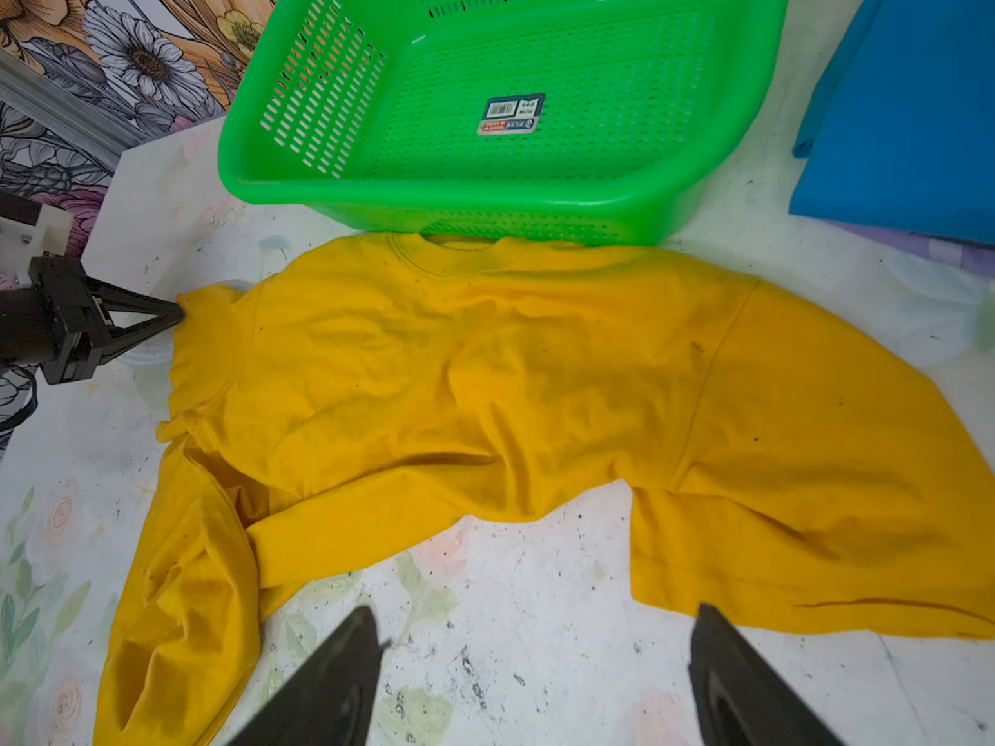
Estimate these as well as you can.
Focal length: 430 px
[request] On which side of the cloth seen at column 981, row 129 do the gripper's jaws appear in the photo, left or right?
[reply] left
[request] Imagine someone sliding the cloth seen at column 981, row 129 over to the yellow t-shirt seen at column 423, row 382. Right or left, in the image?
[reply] left
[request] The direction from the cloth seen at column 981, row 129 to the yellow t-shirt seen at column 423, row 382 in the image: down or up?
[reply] down
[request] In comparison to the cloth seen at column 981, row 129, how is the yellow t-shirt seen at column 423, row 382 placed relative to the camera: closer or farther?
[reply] farther
